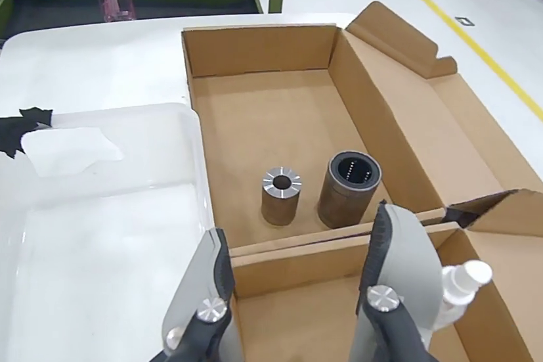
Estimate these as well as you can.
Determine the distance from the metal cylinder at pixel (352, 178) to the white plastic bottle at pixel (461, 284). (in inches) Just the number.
6.6
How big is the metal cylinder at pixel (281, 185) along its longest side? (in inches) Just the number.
2.4
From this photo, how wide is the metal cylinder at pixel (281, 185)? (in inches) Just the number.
1.4
